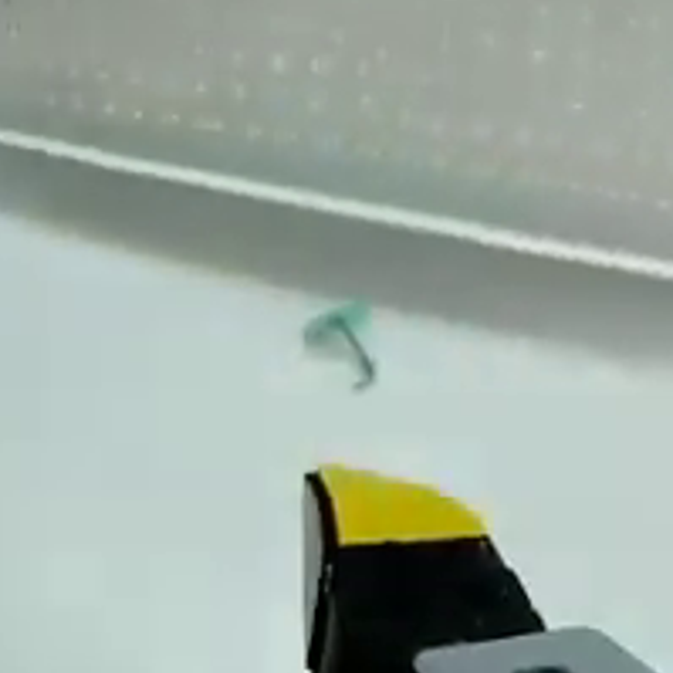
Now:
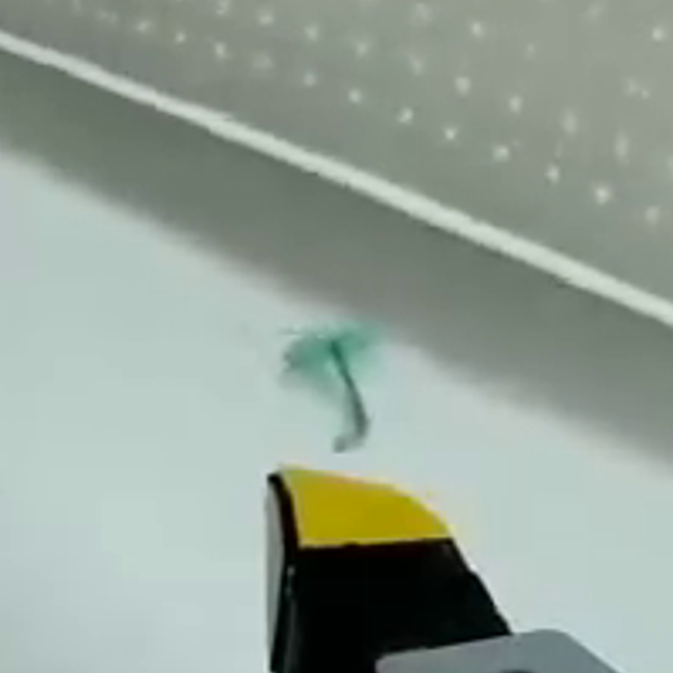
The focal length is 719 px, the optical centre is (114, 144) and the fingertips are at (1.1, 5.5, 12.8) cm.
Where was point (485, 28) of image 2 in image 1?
[416, 71]
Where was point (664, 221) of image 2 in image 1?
[593, 190]
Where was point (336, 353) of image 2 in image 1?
[341, 324]
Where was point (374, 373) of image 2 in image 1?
[375, 334]
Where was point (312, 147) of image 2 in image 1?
[295, 186]
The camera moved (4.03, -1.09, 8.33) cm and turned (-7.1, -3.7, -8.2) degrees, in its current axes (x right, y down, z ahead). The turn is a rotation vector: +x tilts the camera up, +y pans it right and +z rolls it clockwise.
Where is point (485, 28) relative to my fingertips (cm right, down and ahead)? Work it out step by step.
Same point in image 1: (416, 71)
Lens distortion: too large to triangulate
Depth by eye ~ 26.9 cm
Right of the camera ~ 15.5 cm
Down from the camera ~ -4.8 cm
Offset = (right, down, depth) - fingertips = (15.5, -4.8, 26.9) - (1.1, 5.5, 12.8) = (14.4, -10.3, 14.1) cm
Between the fingers? no
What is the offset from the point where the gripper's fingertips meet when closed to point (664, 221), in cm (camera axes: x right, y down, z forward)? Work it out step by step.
Same point in image 1: (593, 190)
Lens distortion: too large to triangulate
Depth by eye ~ 24.3 cm
Right of the camera ~ 23.8 cm
Down from the camera ~ 3.3 cm
Offset = (right, down, depth) - fingertips = (23.8, 3.3, 24.3) - (1.1, 5.5, 12.8) = (22.7, -2.2, 11.5) cm
Between the fingers? no
